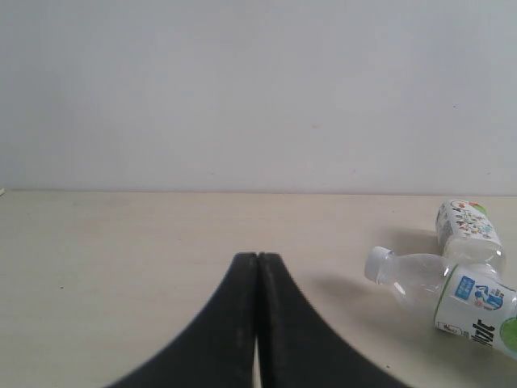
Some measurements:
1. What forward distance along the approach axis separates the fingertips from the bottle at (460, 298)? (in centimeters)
around 19.2 cm
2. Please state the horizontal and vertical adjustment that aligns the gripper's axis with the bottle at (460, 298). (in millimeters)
177 mm to the right; 153 mm down
